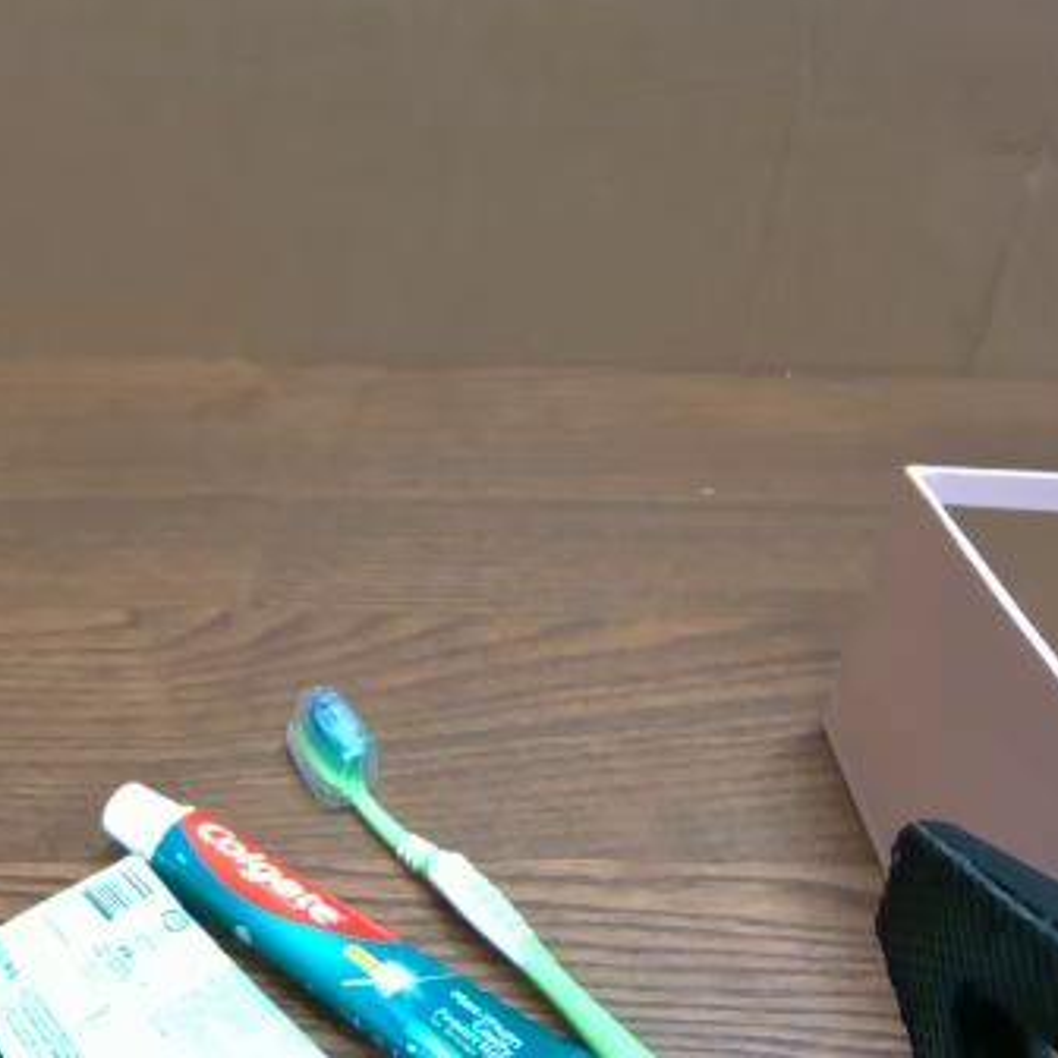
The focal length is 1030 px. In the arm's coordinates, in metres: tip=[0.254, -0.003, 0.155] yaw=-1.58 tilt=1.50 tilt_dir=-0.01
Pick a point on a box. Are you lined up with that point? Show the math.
Box: pixel (1012, 691)
Going straight down, the gripper lands: below the image
Offset right in the image ≈ 0.154 m
Offset up in the image ≈ 0.123 m
Image right, in the arm's axes = (cos(yaw), sin(yaw)) = (cos(-1.58), sin(-1.58)) = (-0.009, -1.000)
Image up, in the arm's axes = (-sin(yaw), cos(yaw)) = (1.000, -0.009)
Move = offset right · image right + offset up · image up = 0.154 · (-0.009, -1.000) + 0.123 · (1.000, -0.009) = (0.122, -0.155) m
Goal = tip + move = (0.254, -0.003) + (0.122, -0.155) = (0.376, -0.158) m
Length of the move = √(0.122² + (-0.155)²) = 0.197 m
Lined up (within 0.02 m)? 0.197 ≥ 0.02, so no
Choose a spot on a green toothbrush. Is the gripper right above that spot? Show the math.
Green toothbrush: pixel (335, 754)
Going straight down, the gripper lands: below the image
Offset right in the image ≈ -0.011 m
Offset up in the image ≈ 0.170 m
Image right, in the arm's axes = (cos(yaw), sin(yaw)) = (cos(-1.58), sin(-1.58)) = (-0.009, -1.000)
Image up, in the arm's axes = (-sin(yaw), cos(yaw)) = (1.000, -0.009)
Move = offset right · image right + offset up · image up = -0.011 · (-0.009, -1.000) + 0.170 · (1.000, -0.009) = (0.170, 0.009) m
Goal = tip + move = (0.254, -0.003) + (0.170, 0.009) = (0.424, 0.006) m
Length of the move = √(0.170² + 0.009²) = 0.170 m
Lined up (within 0.02 m)? 0.170 ≥ 0.02, so no
